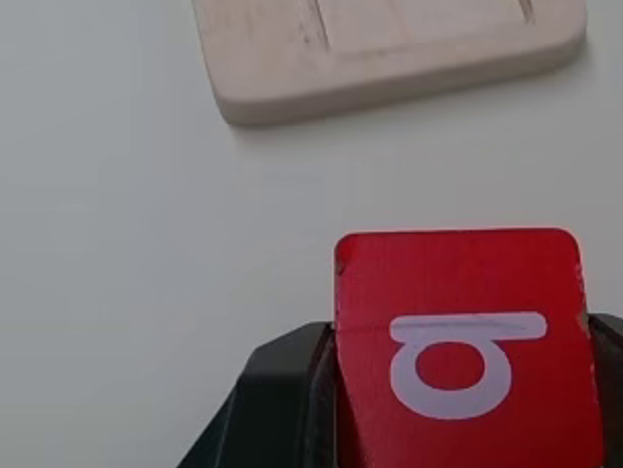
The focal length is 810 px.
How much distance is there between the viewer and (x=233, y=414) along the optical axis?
7.5cm

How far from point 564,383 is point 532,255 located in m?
0.016

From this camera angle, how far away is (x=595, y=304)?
119 millimetres

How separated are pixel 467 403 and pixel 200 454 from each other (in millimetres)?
33

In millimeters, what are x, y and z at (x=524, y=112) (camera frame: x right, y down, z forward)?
(36, -20, 134)

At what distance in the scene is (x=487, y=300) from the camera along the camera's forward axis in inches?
3.71

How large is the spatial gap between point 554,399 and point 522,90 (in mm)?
64

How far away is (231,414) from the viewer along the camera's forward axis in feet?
0.247

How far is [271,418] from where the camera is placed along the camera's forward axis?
7.5cm

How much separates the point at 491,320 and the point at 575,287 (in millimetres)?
11

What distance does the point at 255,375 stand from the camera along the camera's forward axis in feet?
0.270

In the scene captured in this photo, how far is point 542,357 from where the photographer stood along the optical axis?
0.299 feet

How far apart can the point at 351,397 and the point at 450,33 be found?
6.9 cm

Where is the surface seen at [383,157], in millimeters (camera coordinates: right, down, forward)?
(12, -12, 131)

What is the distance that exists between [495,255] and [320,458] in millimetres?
34

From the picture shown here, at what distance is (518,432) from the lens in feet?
0.289

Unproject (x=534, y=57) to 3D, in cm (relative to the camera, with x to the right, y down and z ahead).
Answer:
(3.7, -2.9, 13.1)

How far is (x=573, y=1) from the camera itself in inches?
5.27
